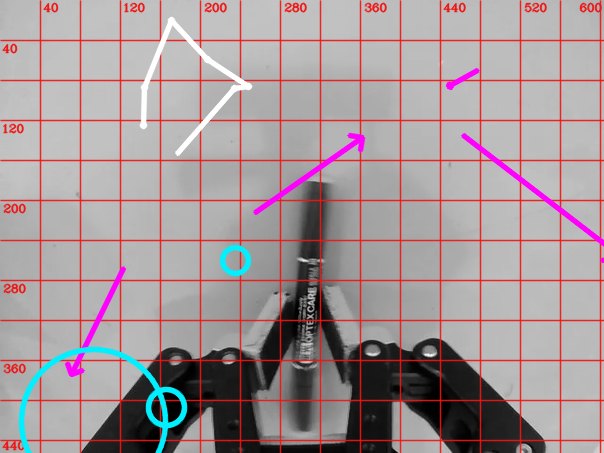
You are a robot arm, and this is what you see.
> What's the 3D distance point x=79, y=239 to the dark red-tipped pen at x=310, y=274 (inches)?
4.3 inches
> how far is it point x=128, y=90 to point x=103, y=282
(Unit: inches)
3.5 inches
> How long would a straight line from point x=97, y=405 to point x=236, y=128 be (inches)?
7.0 inches
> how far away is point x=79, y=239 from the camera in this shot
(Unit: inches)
5.3 inches
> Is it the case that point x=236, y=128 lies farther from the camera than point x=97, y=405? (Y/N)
N
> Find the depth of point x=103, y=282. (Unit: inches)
5.6 inches
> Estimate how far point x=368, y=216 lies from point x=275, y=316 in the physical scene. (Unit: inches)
2.2 inches
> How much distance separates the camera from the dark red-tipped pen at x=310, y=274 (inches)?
5.5 inches
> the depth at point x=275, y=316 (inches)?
5.0 inches
